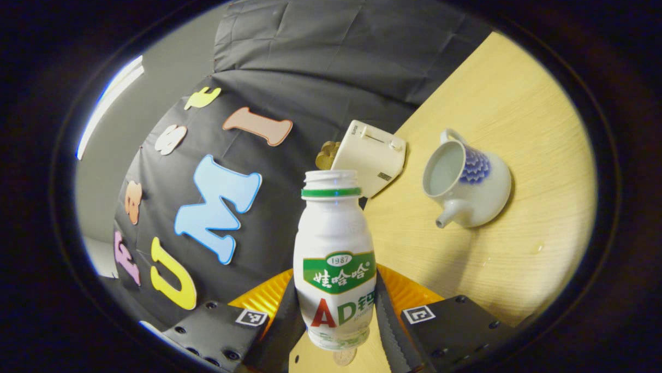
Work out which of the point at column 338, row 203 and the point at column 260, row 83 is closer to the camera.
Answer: The point at column 338, row 203
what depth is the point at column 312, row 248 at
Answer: About 9.3 cm
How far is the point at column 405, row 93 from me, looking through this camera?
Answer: About 50.0 cm
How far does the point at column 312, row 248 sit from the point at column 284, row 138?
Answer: About 63.1 cm
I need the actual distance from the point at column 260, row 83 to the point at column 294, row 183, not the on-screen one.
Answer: About 67.8 cm
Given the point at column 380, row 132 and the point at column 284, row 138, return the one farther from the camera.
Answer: The point at column 284, row 138
